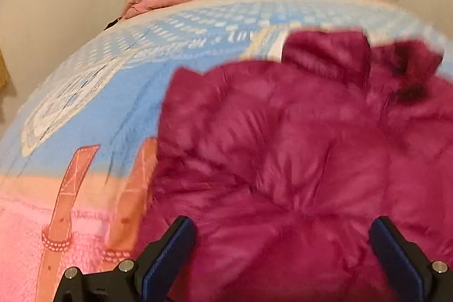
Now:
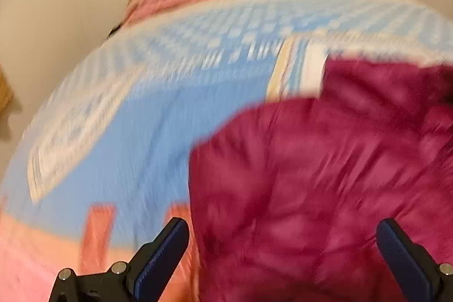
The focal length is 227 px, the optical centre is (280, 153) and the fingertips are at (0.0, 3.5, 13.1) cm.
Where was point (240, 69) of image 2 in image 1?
[220, 48]
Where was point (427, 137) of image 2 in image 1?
[372, 91]
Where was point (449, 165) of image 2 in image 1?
[393, 114]
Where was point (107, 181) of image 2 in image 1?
[95, 128]
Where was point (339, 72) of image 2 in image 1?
[295, 41]
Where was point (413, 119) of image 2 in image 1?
[357, 75]
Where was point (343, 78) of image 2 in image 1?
[298, 47]
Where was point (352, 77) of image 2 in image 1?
[305, 45]
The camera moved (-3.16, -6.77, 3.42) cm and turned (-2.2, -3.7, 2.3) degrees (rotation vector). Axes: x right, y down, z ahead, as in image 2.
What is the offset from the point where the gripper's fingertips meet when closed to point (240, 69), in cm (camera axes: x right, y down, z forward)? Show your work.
In image 1: (220, 48)
Lens distortion: too large to triangulate
Estimated depth ≈ 33.2 cm
Right of the camera ≈ -6.3 cm
Down from the camera ≈ -13.1 cm
Offset = (right, down, depth) − fingertips = (-6.3, -13.1, 33.2) − (0.0, 3.5, 13.1) = (-6.3, -16.6, 20.1) cm
Would the fingertips close on that exact spot? no
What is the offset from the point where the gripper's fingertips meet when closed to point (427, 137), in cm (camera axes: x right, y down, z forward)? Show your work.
In image 1: (372, 91)
Lens distortion: significant, but it mostly cancels in the depth
Corrected for the turn = (372, 91) rotated by (2.2, 3.7, -2.3) degrees = (388, 75)
Parallax in y = 75 − 137 = -62 px
Pixels from centre = 75 − 153 = -78 px
Depth = (focal length × move down − pixels from centre × move ahead) ÷ parallax = (227 × (-6.77) − (-78) × 3.42) ÷ (-62) = (-1536.79 − (-266.76)) ÷ (-62) = -1270.03 ÷ (-62) = 20.5 cm
Right of the camera ≈ 15.6 cm
Down from the camera ≈ -1.8 cm
Offset = (right, down, depth) − fingertips = (15.6, -1.8, 20.5) − (0.0, 3.5, 13.1) = (15.6, -5.3, 7.4) cm
Would the fingertips close on that exact spot? no
